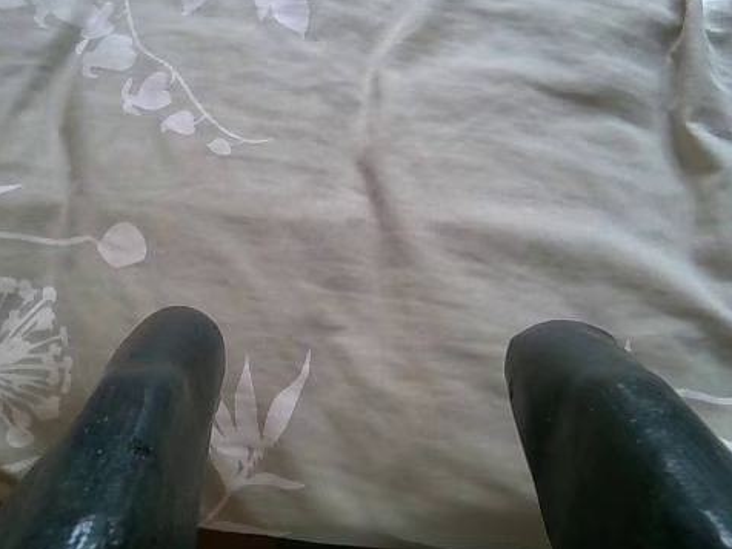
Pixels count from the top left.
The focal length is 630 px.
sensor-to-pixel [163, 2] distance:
303 mm
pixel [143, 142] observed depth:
281 mm
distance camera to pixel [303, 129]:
289 mm
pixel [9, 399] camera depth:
256 mm
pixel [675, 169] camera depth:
296 mm
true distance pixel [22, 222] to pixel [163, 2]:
128 mm
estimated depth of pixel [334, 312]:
267 mm
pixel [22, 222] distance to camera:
268 mm
